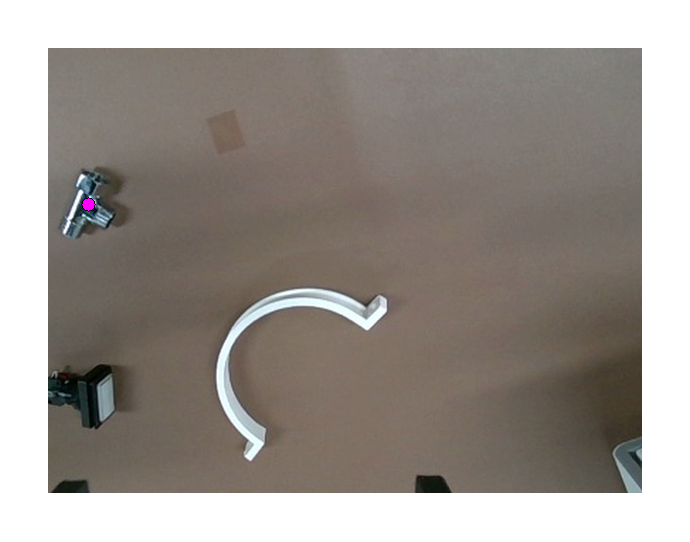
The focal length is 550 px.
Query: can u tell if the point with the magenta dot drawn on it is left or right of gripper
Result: Left, that's it.
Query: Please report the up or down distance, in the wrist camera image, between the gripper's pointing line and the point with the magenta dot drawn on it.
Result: Go 10.0 centimetres up.
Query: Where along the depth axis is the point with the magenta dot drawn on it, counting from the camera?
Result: The point with the magenta dot drawn on it sits about 45.4 centimetres away.
